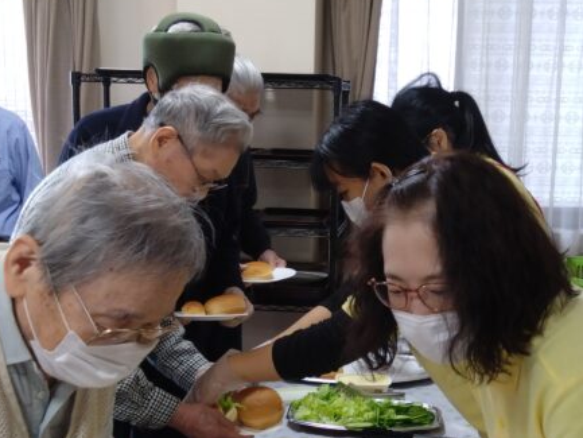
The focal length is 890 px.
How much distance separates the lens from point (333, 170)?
2.18m

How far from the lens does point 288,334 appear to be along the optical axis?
204 cm

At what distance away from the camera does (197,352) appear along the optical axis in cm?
216

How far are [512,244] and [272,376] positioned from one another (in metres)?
0.95

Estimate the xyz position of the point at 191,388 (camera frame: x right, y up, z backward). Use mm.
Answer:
(-230, -394, -2055)

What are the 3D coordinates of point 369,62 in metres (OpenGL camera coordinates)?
(0.40, 0.78, -4.55)

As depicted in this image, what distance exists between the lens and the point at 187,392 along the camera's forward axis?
2.09 m

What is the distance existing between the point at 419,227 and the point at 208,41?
58.2 inches

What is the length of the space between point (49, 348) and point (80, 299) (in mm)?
88

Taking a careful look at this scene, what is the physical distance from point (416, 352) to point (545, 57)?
340 cm

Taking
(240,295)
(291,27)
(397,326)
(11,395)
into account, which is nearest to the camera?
(11,395)

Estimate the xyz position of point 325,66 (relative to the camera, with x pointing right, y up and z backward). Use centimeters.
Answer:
(18, 77, -465)

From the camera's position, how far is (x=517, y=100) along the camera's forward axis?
4533 millimetres

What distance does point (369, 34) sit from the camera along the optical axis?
14.9 feet

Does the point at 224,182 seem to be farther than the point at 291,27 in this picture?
No

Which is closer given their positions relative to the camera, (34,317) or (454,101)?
(34,317)

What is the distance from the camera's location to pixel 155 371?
2.15 metres

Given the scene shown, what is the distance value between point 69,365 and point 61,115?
12.6 feet

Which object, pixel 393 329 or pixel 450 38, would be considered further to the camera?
pixel 450 38

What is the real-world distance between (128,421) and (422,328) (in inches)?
35.2

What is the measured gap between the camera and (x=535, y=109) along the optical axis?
14.9 ft

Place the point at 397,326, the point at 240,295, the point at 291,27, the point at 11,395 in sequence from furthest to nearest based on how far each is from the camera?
the point at 291,27 → the point at 240,295 → the point at 397,326 → the point at 11,395

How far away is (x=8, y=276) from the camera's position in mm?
1165
